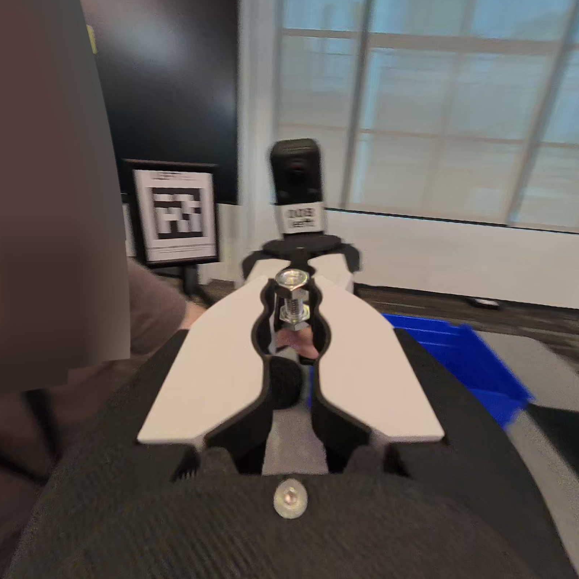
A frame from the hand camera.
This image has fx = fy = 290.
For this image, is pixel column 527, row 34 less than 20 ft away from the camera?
yes
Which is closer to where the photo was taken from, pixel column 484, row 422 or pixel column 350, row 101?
Of the two, pixel column 484, row 422 and pixel column 350, row 101, the one nearest the camera is pixel column 484, row 422.
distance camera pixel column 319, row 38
Pixel column 319, row 38 appears at a camera distance of 8.0 ft.
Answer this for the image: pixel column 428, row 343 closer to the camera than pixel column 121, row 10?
yes
